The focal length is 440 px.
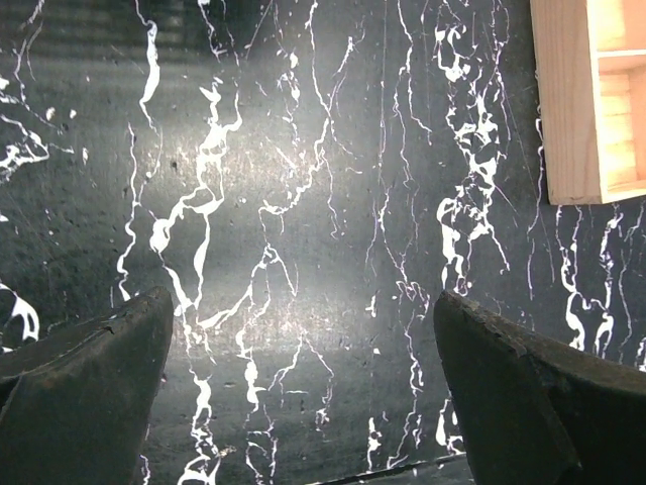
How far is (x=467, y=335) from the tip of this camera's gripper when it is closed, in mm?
56

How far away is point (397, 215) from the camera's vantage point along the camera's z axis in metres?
0.334

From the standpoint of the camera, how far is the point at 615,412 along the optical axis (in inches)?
2.47

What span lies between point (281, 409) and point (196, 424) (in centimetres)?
5.9

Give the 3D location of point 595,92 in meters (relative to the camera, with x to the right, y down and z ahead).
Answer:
(0.208, -0.114, 0.338)

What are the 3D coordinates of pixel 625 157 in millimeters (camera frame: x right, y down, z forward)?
(287, -81, 420)

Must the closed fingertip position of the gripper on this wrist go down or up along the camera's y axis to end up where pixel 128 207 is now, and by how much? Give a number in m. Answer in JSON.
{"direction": "up", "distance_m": 0.040}

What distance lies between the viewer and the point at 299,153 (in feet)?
0.990

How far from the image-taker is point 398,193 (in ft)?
1.095

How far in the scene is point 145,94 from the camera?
262 mm

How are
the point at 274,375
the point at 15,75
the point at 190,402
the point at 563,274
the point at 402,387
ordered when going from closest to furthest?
1. the point at 15,75
2. the point at 190,402
3. the point at 274,375
4. the point at 402,387
5. the point at 563,274

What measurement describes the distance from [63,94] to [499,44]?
326mm

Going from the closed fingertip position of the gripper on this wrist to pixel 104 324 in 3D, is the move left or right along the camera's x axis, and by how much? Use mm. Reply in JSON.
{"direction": "left", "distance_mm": 46}

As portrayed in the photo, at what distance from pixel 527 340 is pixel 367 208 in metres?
0.232

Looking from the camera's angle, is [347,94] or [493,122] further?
[493,122]

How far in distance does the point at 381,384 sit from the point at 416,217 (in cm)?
13.2

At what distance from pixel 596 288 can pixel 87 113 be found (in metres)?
0.452

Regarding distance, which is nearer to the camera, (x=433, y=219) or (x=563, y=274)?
(x=433, y=219)

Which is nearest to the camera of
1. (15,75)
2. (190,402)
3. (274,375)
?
(15,75)

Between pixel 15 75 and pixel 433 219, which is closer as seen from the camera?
pixel 15 75

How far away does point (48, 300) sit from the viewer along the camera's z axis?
24.8 cm

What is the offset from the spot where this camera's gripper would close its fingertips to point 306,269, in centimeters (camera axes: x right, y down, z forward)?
(-0.5, 0.0, 16.0)

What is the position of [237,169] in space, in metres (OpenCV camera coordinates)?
(-0.056, -0.048, 0.286)

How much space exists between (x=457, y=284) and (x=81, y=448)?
0.317 metres

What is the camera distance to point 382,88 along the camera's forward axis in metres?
0.324

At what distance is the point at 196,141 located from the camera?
27.5 centimetres

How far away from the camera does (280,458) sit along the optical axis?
30.9 centimetres
